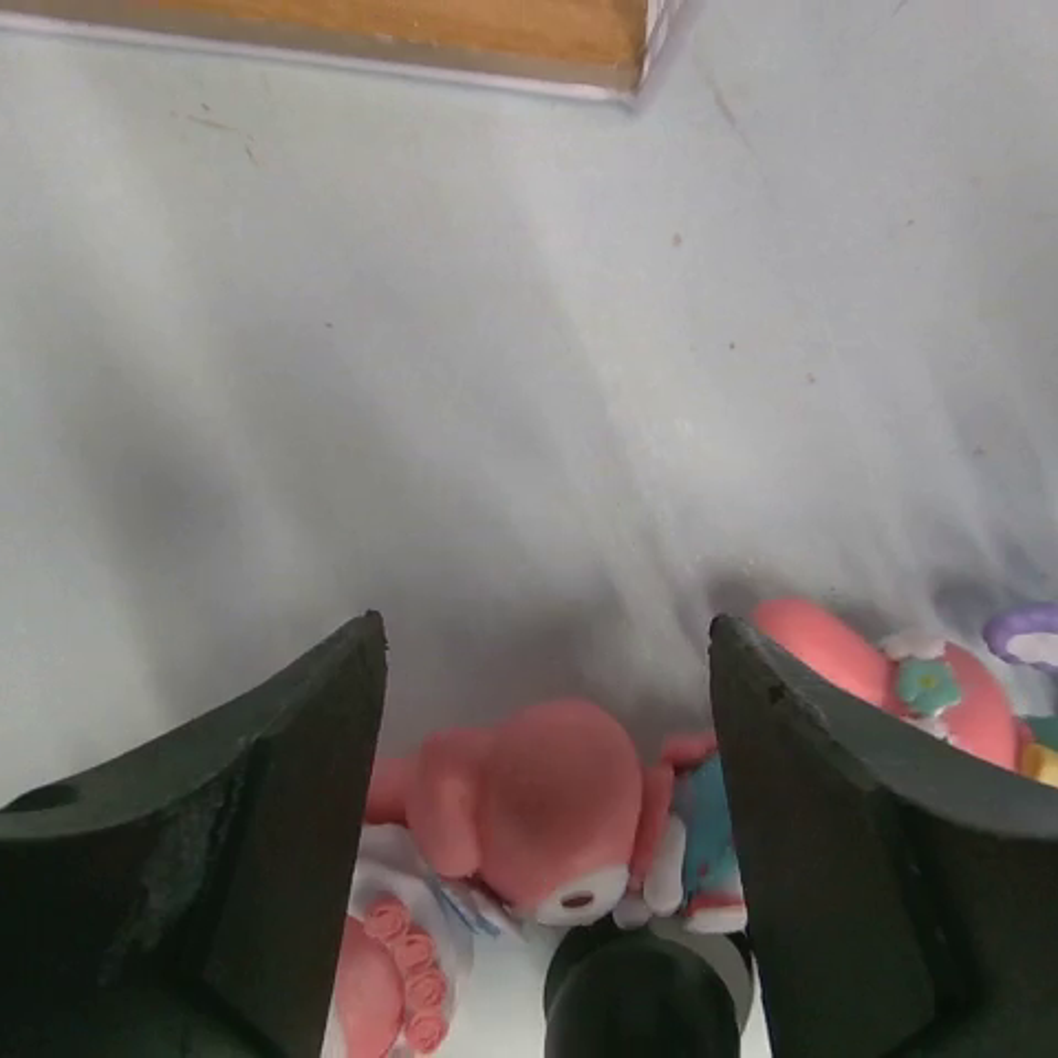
> Test: the pink figurine at [538, 805] width greater than 30 mm? Answer yes or no.
yes
> Estimate how far from the lens the pink figurine at [538, 805] is. No need to be exact.
approximately 141 mm
